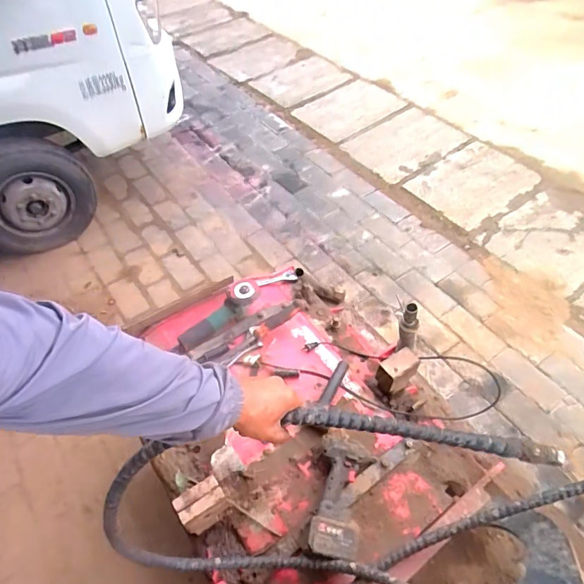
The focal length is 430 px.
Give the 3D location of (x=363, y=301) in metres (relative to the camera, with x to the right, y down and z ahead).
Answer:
(0.386, 0.051, 2.308)

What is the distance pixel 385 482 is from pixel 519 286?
178.6 cm

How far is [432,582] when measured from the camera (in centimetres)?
95.2

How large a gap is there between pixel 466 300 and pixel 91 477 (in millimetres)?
1986

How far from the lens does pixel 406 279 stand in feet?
7.837

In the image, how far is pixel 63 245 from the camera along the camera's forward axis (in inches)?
95.06

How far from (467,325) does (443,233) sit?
2.420ft

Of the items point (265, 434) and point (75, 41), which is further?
point (75, 41)

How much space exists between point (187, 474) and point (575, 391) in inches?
72.79

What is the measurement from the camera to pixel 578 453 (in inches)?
73.18

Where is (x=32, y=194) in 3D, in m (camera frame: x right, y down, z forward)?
(-1.320, -0.496, 2.172)

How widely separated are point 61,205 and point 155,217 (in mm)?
517

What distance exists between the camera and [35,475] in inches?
67.68

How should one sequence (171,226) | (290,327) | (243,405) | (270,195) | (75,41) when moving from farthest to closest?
(270,195) → (171,226) → (75,41) → (290,327) → (243,405)

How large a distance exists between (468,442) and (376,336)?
60.68 inches

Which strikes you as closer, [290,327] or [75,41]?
[290,327]

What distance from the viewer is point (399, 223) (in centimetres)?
274.6

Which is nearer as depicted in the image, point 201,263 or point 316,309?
point 316,309

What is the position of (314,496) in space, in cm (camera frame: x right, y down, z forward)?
(5.5, 51.0, 106.5)

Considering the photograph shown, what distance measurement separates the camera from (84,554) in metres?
1.675

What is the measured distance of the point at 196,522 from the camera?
968 millimetres

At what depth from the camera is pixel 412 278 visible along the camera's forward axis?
240.4 centimetres

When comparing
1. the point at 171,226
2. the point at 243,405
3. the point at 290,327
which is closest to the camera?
the point at 243,405
